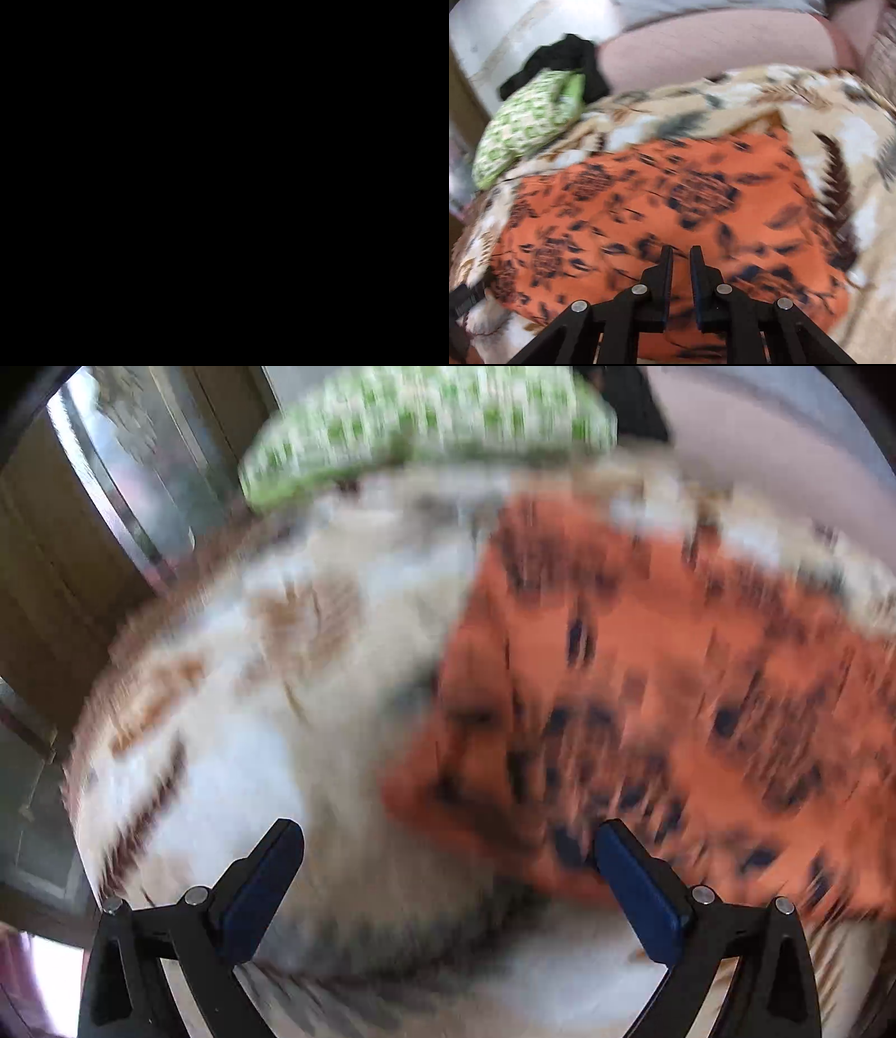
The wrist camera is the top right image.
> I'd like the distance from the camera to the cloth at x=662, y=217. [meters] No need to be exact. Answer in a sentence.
The cloth at x=662, y=217 has a depth from the camera of 0.20 meters.
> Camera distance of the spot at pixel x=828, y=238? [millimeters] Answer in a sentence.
The spot at pixel x=828, y=238 appears at a camera distance of 112 millimeters.
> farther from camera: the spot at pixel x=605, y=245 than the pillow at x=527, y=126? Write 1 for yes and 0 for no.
0
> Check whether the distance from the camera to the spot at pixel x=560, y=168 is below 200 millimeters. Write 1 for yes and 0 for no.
0
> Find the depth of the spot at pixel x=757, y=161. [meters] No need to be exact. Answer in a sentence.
The estimated depth of the spot at pixel x=757, y=161 from the camera is 0.20 meters.
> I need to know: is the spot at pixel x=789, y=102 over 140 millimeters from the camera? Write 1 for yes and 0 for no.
1
